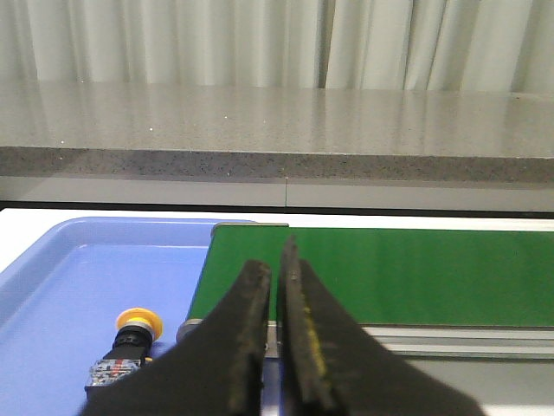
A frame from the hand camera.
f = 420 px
A string stretched from the button located at <127, 344> to the blue tray located at <61, 294> would measure 14.3 cm.
The picture puts the surface at <321, 84> at a depth of 116.4 cm.
Seen from the camera, the surface at <483, 90> lies at a depth of 115.4 cm.
From the viewpoint of this photo, the green conveyor belt located at <373, 273> is 36.3 cm away.
